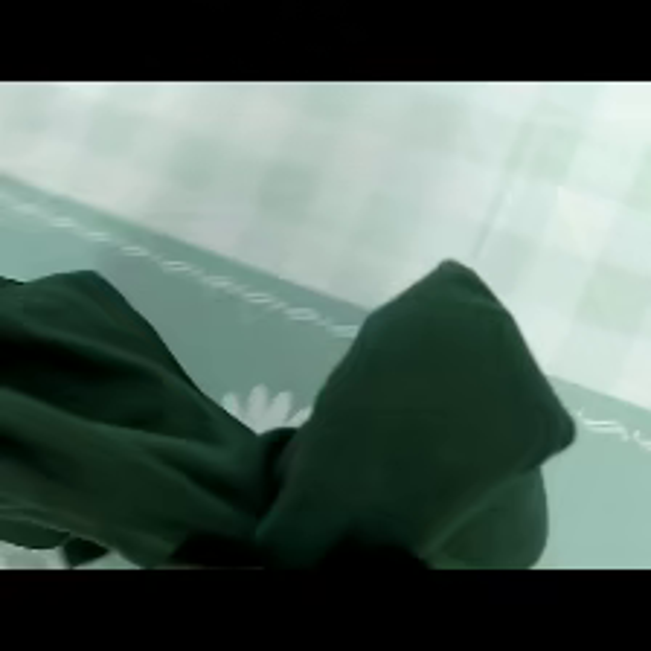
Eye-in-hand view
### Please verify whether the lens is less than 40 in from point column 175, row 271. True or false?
True.

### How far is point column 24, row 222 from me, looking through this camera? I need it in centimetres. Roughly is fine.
54 cm.

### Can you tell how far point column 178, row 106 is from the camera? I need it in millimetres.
519 mm.

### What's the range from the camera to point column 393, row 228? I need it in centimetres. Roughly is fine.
47 cm.

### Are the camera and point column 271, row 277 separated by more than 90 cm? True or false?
False.

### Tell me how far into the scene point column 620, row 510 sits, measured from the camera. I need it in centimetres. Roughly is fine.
41 cm.

